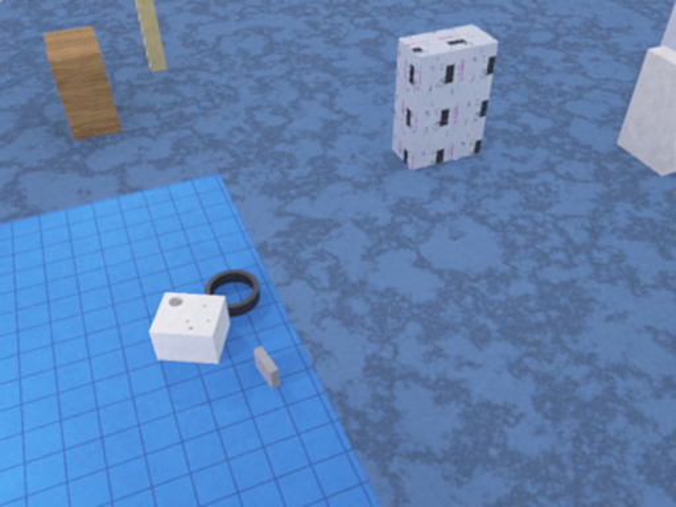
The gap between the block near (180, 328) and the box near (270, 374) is 0.06m.
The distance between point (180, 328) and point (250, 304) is 0.14m.
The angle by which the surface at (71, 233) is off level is 0°.
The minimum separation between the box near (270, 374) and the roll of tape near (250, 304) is 0.11m.
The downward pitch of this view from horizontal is 42°.
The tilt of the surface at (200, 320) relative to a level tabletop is 0°.
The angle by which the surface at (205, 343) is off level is 90°.
